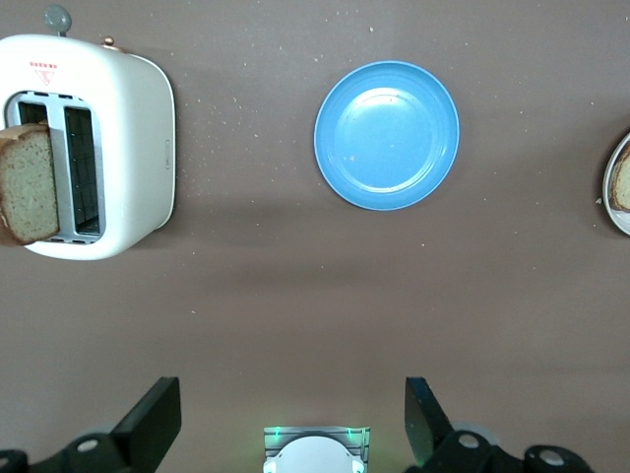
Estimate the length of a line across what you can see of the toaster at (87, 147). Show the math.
Actual size ≈ 21.4 cm
Edges: (87, 42), (87, 259)
Apparent size = 259 - 42 = 217 px
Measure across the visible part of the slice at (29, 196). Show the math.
Actual size ≈ 11.0 cm
Edges: (29, 124), (29, 243)
Apparent size = 243 - 124 = 119 px
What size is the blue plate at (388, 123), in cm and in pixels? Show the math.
Actual size ≈ 19.7 cm
Edges: (333, 188), (439, 82)
Apparent size = sqrt((439 - 333)^2 + (188 - 82)^2) = 150 px
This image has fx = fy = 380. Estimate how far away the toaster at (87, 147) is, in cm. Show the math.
Depth = focal length * actual size / apparent size = 380 * 21.4 / 217 = 37.5 cm
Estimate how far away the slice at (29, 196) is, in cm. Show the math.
Depth = focal length * actual size / apparent size = 380 * 11.0 / 119 = 35.1 cm
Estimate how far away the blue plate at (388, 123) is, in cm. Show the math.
Depth = focal length * actual size / apparent size = 380 * 19.7 / 150 = 49.9 cm
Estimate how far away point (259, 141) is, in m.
0.533
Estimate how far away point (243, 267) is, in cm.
59.1
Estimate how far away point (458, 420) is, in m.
0.707
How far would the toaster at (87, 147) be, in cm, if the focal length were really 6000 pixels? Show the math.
Depth = focal length * actual size / apparent size = 6000 * 21.4 / 217 = 591.7 cm
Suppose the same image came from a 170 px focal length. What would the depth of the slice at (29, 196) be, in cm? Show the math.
Depth = focal length * actual size / apparent size = 170 * 11.0 / 119 = 15.7 cm
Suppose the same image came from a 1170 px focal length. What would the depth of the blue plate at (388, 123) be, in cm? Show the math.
Depth = focal length * actual size / apparent size = 1170 * 19.7 / 150 = 153.7 cm
